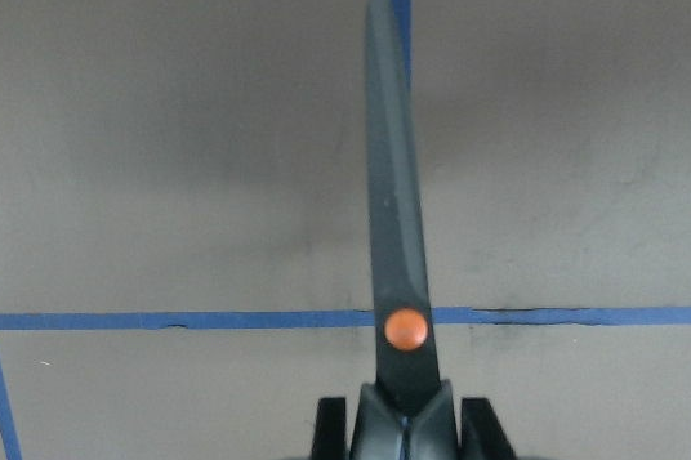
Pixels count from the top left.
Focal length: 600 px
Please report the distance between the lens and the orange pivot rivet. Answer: ~15 cm.
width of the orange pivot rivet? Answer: ~1 cm.
